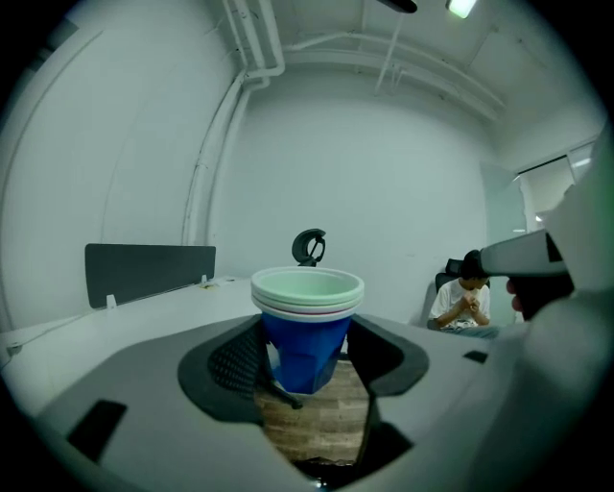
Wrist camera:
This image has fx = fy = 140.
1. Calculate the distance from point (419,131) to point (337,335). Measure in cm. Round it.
approx. 210 cm
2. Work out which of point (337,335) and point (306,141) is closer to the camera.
point (337,335)
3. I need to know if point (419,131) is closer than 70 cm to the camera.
no
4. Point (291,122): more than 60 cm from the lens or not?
yes
